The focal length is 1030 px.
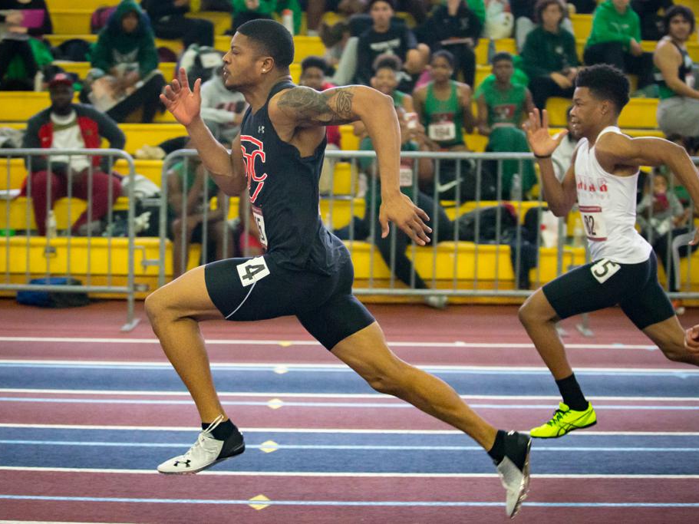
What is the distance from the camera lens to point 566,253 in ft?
32.2

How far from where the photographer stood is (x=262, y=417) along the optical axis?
6.27 metres

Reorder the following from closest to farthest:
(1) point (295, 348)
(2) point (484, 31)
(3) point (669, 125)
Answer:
(1) point (295, 348)
(3) point (669, 125)
(2) point (484, 31)

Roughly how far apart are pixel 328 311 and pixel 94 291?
194 inches

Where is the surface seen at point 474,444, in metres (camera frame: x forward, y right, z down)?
(5.86, 0.71, 1.04)

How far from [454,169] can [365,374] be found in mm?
5955

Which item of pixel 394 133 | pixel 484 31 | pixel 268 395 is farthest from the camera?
pixel 484 31

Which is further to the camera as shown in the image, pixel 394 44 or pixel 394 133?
pixel 394 44

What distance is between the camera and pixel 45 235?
386 inches

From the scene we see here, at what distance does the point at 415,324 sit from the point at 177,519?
4.99m

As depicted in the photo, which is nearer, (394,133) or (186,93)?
(394,133)

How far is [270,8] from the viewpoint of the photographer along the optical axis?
12.5m

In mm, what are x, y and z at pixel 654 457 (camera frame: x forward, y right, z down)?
(5608, 1659, 1063)

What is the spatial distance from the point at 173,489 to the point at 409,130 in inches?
225

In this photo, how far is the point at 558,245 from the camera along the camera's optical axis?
8.97 metres

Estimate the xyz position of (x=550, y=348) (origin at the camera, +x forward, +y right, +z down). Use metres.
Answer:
(5.52, 1.08, 0.46)

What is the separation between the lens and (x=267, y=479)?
5122mm

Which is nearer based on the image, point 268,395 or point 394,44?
point 268,395

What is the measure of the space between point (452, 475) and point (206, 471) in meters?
1.26

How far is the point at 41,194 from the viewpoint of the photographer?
31.9 feet

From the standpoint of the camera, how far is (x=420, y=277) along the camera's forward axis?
9.78 metres

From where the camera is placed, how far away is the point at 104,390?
6.87 metres

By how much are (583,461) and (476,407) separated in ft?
3.78
